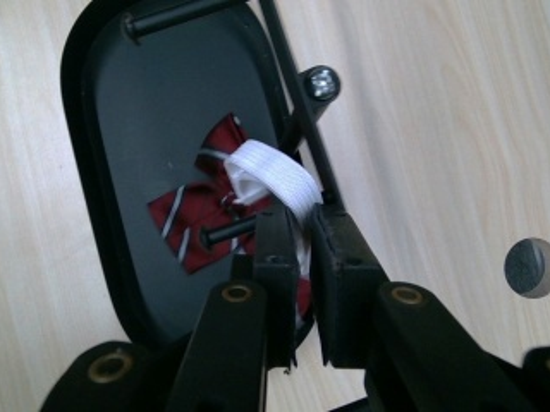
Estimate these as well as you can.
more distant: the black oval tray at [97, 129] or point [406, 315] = The black oval tray at [97, 129].
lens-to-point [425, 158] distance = 30.6 centimetres.
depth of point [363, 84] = 30.4 centimetres.
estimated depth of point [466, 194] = 30.9 centimetres.
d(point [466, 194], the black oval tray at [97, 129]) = 29.9 centimetres.
